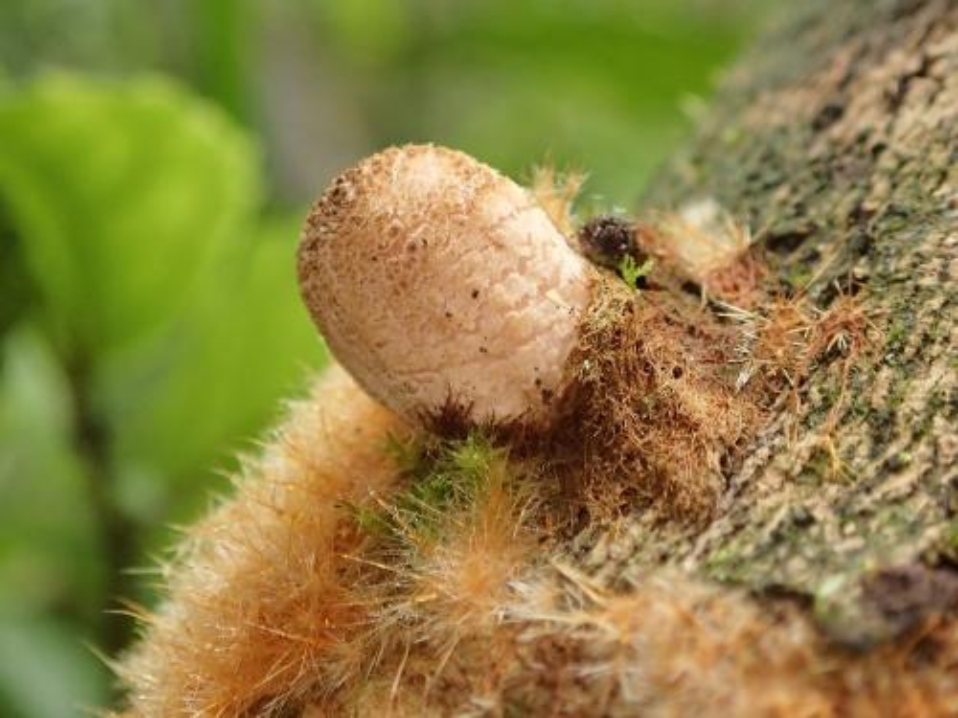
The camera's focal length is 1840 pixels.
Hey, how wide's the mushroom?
0.012 m.
